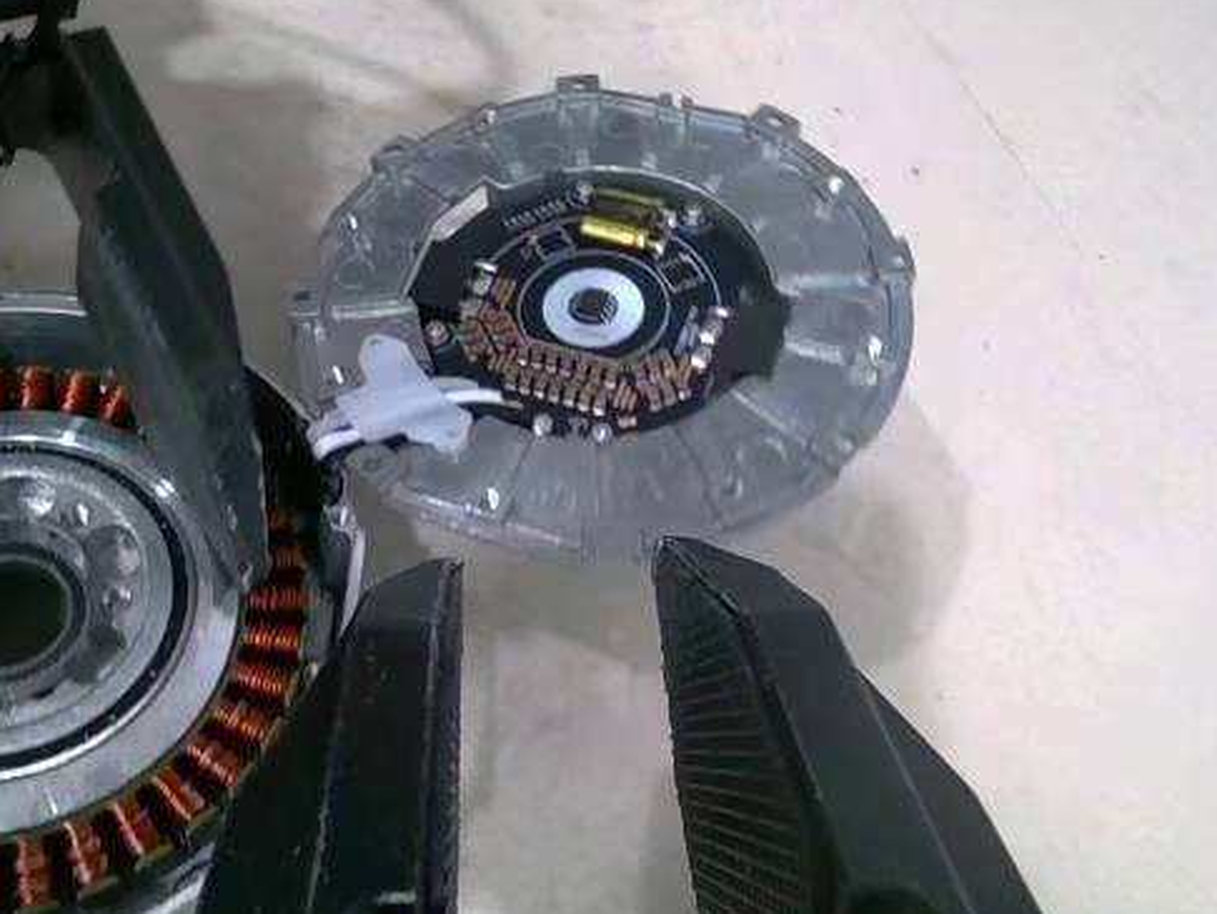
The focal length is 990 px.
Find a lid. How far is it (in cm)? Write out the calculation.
Location: (617, 319)
Endpoints: (317, 270), (901, 372)
Apparent size = √((901 − 317)² + (372 − 270)²) = 593 px
Physical size ≈ 8.8 cm
Depth = focal length × physical size ÷ apparent size = 990 × 8.8 ÷ 593 = 14.7 cm
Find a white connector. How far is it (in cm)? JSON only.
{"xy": [391, 401], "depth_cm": 14.0}
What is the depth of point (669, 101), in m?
0.163
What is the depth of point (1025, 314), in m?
0.213
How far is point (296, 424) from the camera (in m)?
0.144
